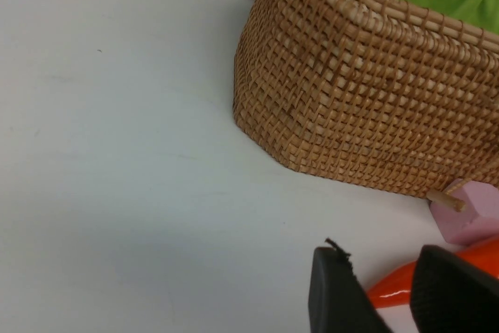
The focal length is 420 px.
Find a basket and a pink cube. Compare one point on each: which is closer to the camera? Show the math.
Basket: pixel (371, 79), depth ≈ 25.6 cm
Pink cube: pixel (468, 226), depth ≈ 29.5 cm
Depths: 25.6 < 29.5
Closer to the camera: basket
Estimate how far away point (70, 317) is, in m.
0.195
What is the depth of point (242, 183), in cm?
29.0
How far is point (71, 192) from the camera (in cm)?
24.3
